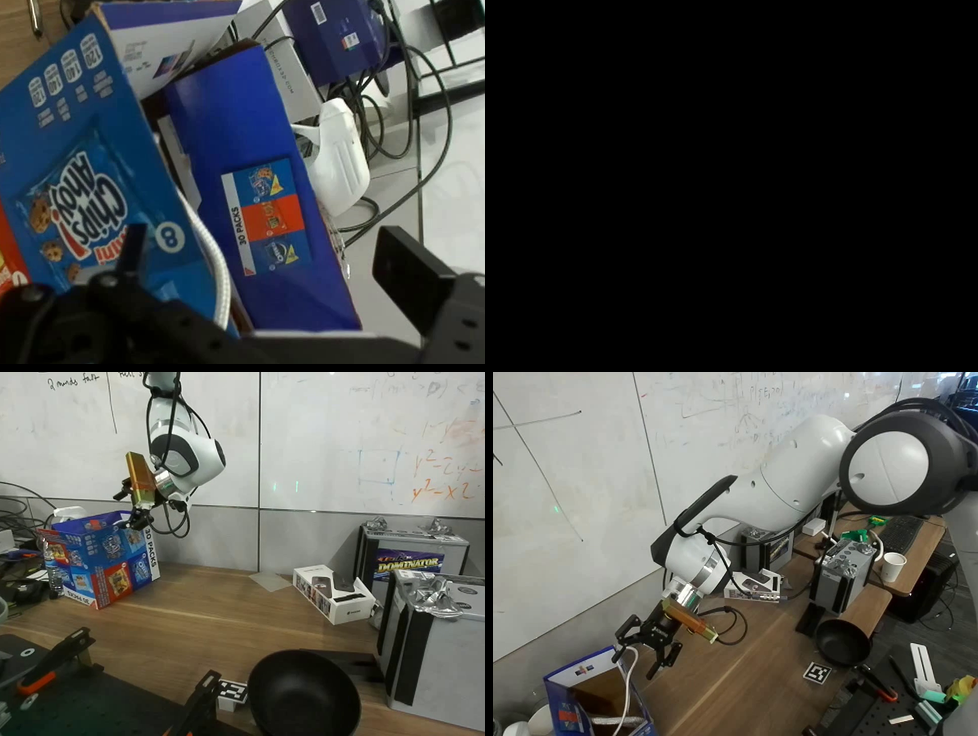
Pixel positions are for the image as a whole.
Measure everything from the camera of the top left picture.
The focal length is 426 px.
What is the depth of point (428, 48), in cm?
85.5
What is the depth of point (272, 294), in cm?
32.2
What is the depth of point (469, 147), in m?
0.84
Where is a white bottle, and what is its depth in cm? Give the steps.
Position in the image: (338, 159)
Edge pixels: (320, 114), (352, 205)
Apparent size = √((352 - 320)² + (205 - 114)²) = 96 px
Actual size ≈ 8.2 cm
Depth = focal length × actual size / apparent size = 426 × 8.2 / 96 = 36.4 cm
